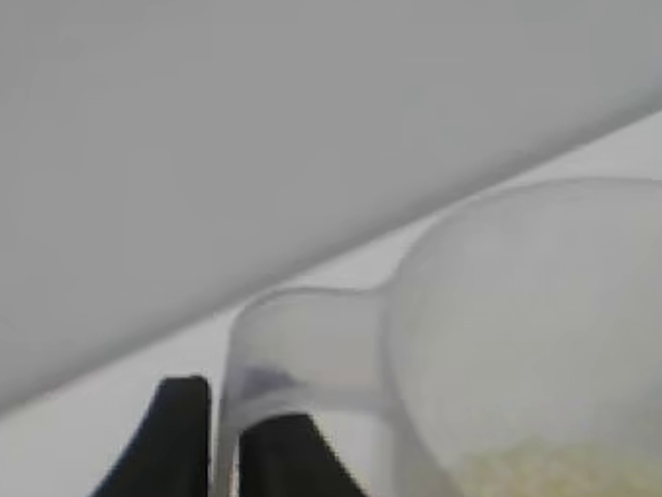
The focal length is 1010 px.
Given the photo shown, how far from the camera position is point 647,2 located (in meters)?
0.480

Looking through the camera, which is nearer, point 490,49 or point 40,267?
point 40,267

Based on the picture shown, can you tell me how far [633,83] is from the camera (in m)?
0.505

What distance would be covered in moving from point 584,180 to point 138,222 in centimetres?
19.6

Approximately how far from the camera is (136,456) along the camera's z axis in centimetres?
9.7

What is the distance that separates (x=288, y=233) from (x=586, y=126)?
163 mm

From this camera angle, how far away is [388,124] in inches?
17.39

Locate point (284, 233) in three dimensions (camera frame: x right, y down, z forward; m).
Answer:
(-0.020, -0.006, 0.444)

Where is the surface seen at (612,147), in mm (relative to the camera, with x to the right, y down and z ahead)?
(130, -47, 487)

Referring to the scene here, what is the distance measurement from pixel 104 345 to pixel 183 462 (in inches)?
13.38

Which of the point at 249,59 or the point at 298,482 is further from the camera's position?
the point at 249,59

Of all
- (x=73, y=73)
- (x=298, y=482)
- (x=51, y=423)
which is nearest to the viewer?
(x=298, y=482)

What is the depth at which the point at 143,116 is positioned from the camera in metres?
0.380

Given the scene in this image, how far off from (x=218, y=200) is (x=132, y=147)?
0.048 m

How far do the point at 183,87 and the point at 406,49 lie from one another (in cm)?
10.0

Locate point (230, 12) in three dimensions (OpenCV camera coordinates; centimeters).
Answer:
(-3.8, -8.8, 37.4)

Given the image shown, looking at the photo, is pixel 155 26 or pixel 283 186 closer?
pixel 155 26

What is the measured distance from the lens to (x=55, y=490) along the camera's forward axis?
372mm

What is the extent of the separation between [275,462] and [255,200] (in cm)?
33.3

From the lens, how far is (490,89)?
0.460 metres

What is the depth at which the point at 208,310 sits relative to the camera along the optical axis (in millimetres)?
444

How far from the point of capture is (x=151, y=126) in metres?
0.384

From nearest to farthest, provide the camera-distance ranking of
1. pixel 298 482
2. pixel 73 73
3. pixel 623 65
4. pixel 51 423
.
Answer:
1. pixel 298 482
2. pixel 73 73
3. pixel 51 423
4. pixel 623 65
